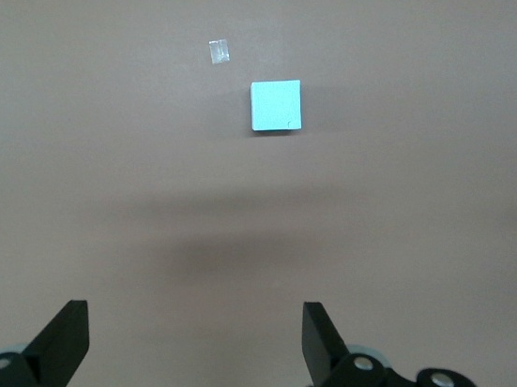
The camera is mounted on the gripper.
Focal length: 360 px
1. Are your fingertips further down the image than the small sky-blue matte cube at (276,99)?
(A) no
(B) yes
B
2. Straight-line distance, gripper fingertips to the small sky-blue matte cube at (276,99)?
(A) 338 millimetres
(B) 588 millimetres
A
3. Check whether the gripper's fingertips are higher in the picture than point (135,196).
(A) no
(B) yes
A
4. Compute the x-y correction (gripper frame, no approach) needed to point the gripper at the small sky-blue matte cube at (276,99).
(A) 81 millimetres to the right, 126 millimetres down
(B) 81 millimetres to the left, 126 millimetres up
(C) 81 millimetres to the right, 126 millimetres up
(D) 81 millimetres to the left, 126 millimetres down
C
